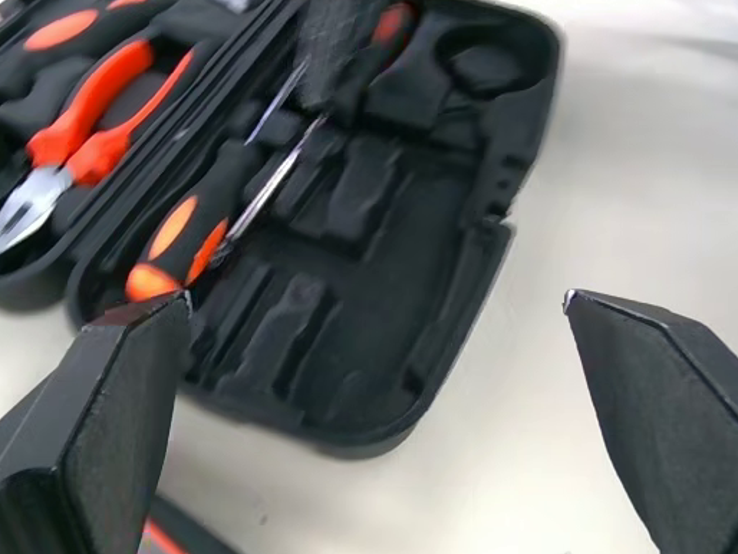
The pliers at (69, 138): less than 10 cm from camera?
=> no
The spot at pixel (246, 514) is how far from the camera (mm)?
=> Close to 179 mm.
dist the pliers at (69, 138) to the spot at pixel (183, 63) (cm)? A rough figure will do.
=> 6 cm or so.
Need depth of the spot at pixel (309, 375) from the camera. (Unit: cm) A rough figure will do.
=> Looks like 19 cm.
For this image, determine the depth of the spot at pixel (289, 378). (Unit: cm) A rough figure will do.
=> 19 cm or so.
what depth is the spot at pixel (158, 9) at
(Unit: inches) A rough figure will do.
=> Looks like 12 in.
